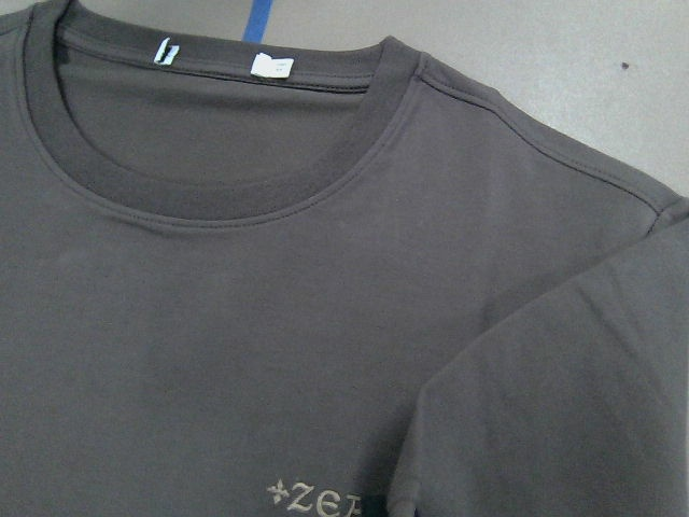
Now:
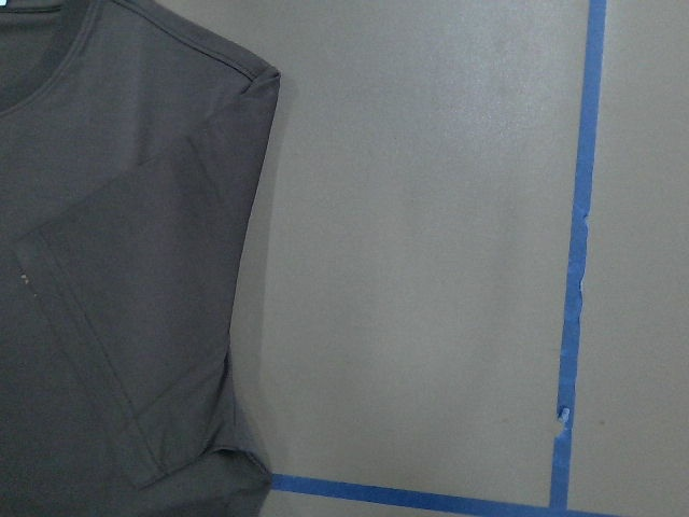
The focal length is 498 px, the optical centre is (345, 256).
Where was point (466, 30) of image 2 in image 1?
out of view
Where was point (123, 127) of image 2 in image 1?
[455, 258]
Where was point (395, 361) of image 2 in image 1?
out of view
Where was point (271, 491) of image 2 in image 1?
out of view
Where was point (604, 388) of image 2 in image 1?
out of view
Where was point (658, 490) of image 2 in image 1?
out of view
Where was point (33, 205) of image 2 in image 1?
[303, 363]
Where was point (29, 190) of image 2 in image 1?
[297, 338]
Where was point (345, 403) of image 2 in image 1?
out of view
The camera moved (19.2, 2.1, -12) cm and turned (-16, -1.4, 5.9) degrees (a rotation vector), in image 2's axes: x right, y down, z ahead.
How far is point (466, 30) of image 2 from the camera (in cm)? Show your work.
Same point in image 1: out of view, so can't triangulate
Depth by eye: about 30.7 cm
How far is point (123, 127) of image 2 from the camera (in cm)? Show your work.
Same point in image 1: (455, 258)
Lens distortion: small
With the camera's turn undone = (455, 258) rotated by (16, 1.4, -5.9) degrees = (465, 102)
Shift in x = 465 - 123 = 342 px
Pixels from centre = 465 - 345 = 120 px
Depth = (focal length * move right - pixels from centre * move ahead) / shift = (498 * 19.2 - 120 * (-12)) / 342 = (9561.6 - (-1440)) / 342 = 11001.6 / 342 = 32.2 cm
